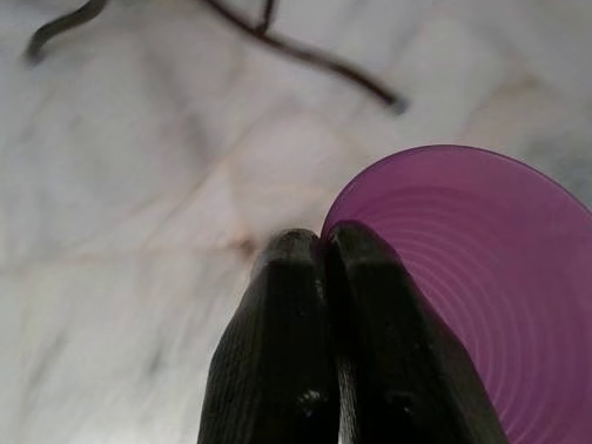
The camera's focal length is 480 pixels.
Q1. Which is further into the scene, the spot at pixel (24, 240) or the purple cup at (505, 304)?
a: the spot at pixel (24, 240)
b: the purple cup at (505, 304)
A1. a

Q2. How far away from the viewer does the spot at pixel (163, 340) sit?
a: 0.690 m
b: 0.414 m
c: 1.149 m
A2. a

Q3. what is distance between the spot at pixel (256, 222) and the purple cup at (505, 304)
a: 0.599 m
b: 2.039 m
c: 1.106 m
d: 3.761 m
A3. a

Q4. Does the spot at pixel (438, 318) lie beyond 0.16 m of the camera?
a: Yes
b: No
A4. b

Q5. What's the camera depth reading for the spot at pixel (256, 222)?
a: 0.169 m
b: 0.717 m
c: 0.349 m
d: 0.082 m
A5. b

